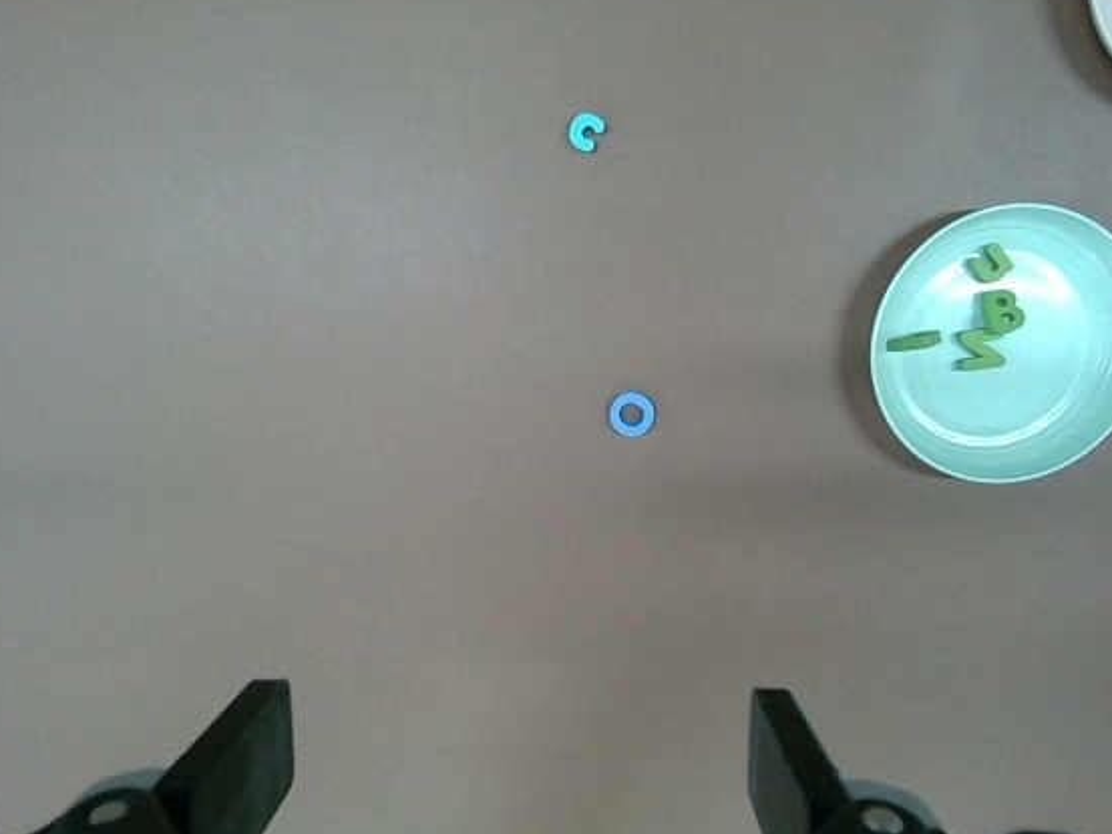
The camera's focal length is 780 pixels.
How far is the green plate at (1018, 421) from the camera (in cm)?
55.7
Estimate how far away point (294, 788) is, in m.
0.651
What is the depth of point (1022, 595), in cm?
60.9
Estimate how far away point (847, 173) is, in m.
0.552
